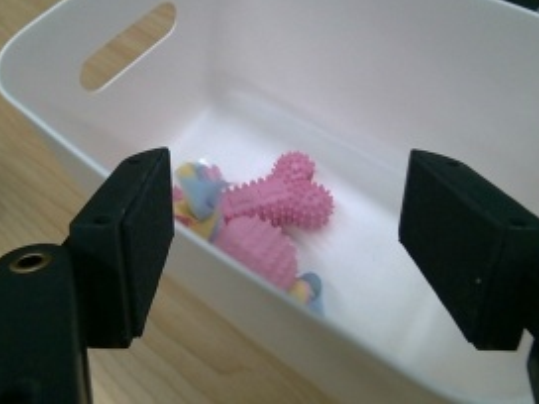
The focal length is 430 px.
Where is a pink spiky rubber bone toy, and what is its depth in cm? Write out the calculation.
Location: (284, 199)
Edges: (240, 184), (329, 193)
Size in pixels = sqrt((329 - 240)^2 + (193 - 184)^2) = 89 px
True size ≈ 5.9 cm
Distance = focal length * true size / size in pixels = 430 * 5.9 / 89 = 28.5 cm
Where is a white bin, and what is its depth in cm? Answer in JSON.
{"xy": [331, 56], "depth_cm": 29.6}
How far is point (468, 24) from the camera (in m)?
0.227
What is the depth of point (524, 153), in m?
0.240
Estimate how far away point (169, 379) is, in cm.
25.6
